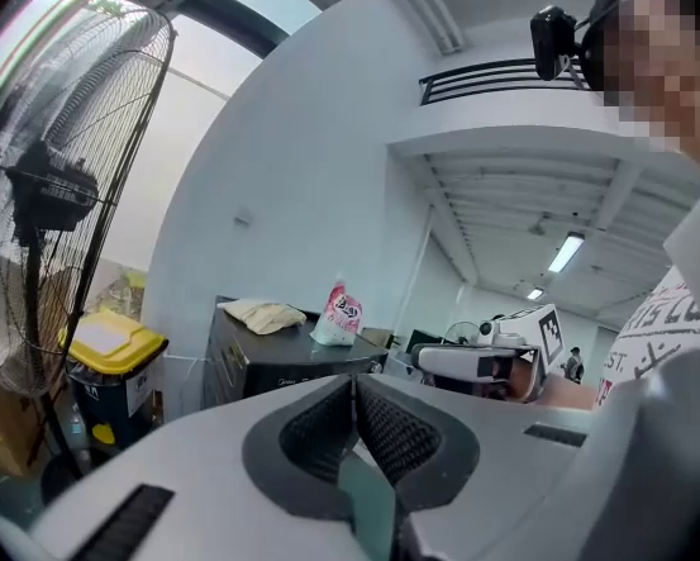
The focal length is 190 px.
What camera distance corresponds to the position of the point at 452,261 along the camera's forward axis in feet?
12.939

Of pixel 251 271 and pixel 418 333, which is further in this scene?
pixel 418 333

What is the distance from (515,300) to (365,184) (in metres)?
5.649

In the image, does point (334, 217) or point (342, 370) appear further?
point (334, 217)

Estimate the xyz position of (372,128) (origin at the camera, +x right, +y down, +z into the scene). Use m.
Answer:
(0.188, -1.260, 1.333)

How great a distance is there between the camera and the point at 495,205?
2020 millimetres

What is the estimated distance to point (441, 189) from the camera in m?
2.127

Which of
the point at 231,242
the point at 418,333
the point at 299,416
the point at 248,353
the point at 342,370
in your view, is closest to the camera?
the point at 299,416

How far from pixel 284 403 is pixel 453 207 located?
3.121m

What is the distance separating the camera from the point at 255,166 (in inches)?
33.79

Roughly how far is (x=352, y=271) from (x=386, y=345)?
3.561ft

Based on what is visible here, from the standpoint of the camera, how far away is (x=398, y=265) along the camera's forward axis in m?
2.064

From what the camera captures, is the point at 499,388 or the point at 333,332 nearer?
the point at 499,388

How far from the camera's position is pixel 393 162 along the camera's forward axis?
1.619 metres

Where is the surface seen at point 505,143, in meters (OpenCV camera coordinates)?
(1.082, -0.957, 0.936)

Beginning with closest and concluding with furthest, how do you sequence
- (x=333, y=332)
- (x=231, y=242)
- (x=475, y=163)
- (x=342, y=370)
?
(x=342, y=370)
(x=333, y=332)
(x=231, y=242)
(x=475, y=163)

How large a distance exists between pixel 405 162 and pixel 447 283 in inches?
119.11

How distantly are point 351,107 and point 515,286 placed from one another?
5472mm

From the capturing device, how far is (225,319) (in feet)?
1.680

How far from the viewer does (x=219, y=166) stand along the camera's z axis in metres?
0.739

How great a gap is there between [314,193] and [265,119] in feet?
1.711

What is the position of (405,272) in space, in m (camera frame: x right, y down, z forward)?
(0.667, -0.092, 2.234)

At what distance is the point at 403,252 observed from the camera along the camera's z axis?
2088 millimetres
